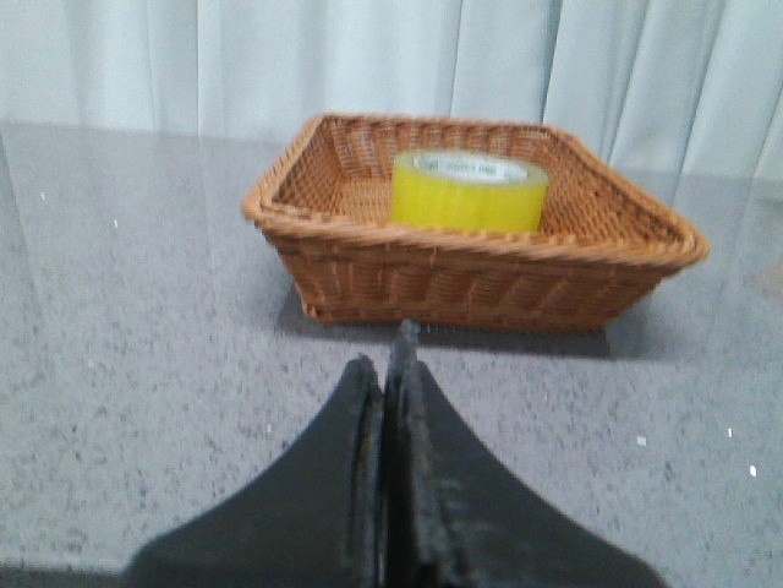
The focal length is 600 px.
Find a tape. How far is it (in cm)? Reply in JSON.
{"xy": [471, 190], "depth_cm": 38.5}
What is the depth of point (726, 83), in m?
0.737
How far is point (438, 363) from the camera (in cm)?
30.6
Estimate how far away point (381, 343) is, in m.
0.319
